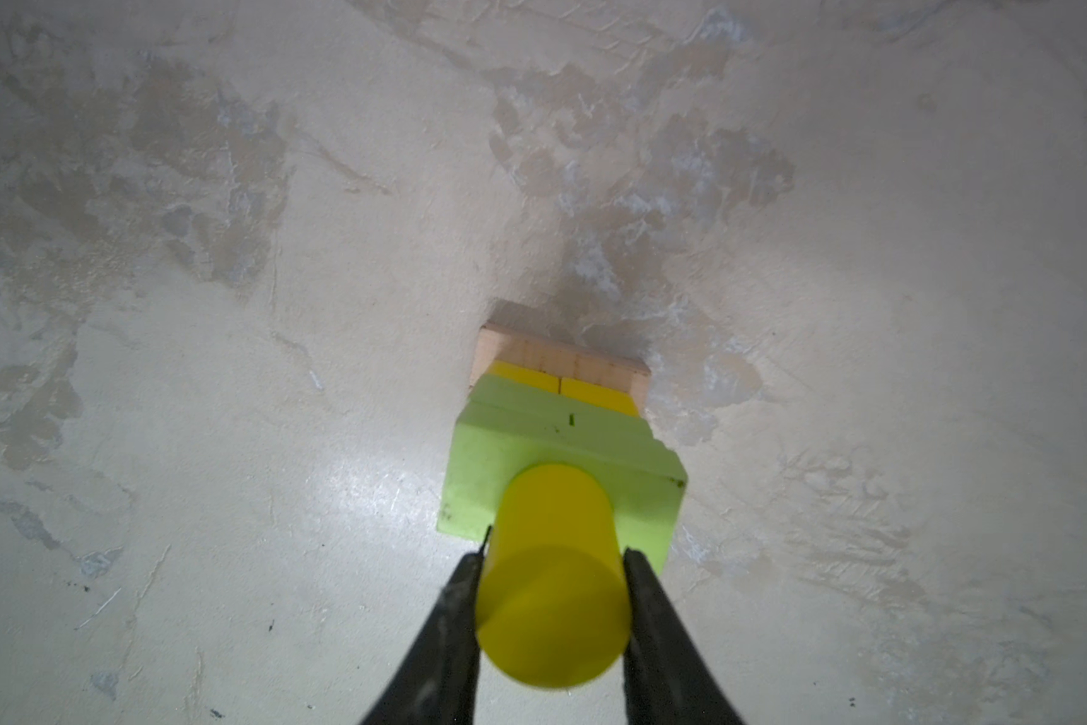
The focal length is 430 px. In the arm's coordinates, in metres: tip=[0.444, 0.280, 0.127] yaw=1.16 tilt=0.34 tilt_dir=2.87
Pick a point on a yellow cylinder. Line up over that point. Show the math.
Yellow cylinder: at (552, 577)
Spot straight below the gripper: (546, 585)
Error right in the image ≈ 0.002 m
Error up in the image ≈ 0.012 m
Image right, in the arm's axes = (cos(yaw), sin(yaw)) = (cos(1.16), sin(1.16)) = (0.399, 0.917)
Image up, in the arm's axes = (-sin(yaw), cos(yaw)) = (-0.917, 0.399)
Move = error right * image right + error up * image up = 0.002 * (0.399, 0.917) + 0.012 * (-0.917, 0.399) = (-0.010, 0.007) m
New position = tip + move = (0.444, 0.280) + (-0.010, 0.007) = (0.434, 0.287) m
Length of the move = sqrt((-0.010)^2 + 0.007^2) = 0.012 m
Lined up before the move (within 0.02 m)? 0.012 < 0.02, so yes
